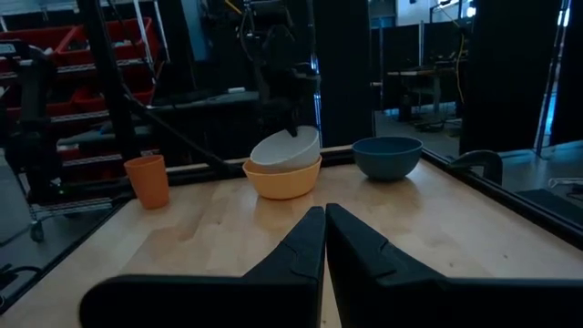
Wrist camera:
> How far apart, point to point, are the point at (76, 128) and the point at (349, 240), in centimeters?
About 281.4 centimeters.
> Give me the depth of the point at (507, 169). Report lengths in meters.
About 3.041 meters.
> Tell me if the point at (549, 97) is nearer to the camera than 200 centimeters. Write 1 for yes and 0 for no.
0
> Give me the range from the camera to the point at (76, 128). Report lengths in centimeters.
About 227.8 centimeters.
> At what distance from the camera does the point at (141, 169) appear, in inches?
About 23.5 inches.
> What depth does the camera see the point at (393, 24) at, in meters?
About 5.007 meters.
